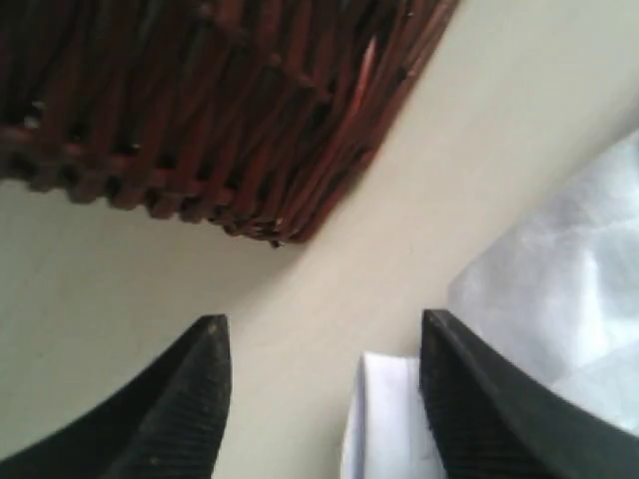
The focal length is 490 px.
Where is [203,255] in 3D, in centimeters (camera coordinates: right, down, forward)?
(-6.3, 2.1, 27.2)

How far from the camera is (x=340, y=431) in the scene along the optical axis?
0.210m

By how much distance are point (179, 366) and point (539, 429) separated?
0.060 meters

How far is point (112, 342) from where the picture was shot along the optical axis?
0.972 ft

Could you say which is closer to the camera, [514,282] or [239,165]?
[514,282]

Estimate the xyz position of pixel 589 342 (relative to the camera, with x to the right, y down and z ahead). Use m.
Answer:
(0.065, 0.030, 0.119)

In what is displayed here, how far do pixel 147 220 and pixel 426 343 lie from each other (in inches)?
9.12

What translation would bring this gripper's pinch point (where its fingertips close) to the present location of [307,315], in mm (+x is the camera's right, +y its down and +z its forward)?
(-7, 14, 110)

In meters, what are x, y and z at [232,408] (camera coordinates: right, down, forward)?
(-0.042, 0.094, 0.241)

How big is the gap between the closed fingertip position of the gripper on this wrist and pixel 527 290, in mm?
58

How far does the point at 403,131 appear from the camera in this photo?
22.3 cm

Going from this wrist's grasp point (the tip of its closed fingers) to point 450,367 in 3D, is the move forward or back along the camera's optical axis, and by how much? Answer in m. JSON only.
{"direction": "back", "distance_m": 0.024}

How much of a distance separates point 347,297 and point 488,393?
0.142 metres

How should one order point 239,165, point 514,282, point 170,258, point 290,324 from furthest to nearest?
point 170,258
point 290,324
point 239,165
point 514,282

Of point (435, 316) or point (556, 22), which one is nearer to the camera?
point (435, 316)

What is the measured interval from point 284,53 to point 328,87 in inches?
1.11

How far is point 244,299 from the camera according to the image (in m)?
0.251

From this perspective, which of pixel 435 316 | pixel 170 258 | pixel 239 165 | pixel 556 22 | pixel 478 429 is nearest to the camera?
pixel 478 429

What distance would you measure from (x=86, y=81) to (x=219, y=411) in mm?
80

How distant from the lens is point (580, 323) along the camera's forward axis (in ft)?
0.403

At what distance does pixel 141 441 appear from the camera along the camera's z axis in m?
0.068

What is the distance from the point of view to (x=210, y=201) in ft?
0.539

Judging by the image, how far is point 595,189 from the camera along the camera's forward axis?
133mm

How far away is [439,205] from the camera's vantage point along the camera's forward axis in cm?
20.7

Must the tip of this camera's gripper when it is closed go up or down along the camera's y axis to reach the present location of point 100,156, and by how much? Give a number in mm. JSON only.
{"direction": "up", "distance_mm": 48}

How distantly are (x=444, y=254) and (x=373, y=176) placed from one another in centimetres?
5.0

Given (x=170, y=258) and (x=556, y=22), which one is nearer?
(x=556, y=22)
